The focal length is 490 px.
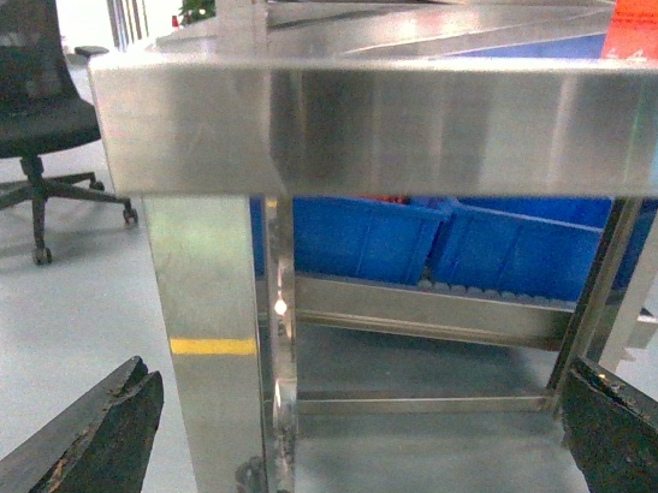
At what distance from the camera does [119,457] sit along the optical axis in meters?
0.08

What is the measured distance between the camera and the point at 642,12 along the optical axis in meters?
0.34

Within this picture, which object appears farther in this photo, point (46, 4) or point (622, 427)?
point (46, 4)

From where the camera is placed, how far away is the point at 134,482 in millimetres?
87

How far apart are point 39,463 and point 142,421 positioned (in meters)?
0.02

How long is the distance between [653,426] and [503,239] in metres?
0.90

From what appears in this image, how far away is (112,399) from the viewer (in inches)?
3.12

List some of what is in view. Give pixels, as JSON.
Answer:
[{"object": "office chair", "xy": [11, 102]}, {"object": "counter leg", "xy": [209, 366]}]

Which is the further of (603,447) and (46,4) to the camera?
(46,4)

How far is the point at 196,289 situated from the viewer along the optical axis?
0.603 ft

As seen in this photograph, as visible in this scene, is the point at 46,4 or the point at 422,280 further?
the point at 46,4

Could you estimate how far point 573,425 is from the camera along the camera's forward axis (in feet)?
0.31

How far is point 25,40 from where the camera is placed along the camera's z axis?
1.65 meters

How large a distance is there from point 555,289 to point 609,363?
0.19 meters

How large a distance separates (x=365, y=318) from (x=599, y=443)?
855 mm

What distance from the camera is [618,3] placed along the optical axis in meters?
0.35

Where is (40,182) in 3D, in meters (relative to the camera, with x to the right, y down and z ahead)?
(-1.005, -0.225, 1.657)

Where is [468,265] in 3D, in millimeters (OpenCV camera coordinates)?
(277, 37, 960)
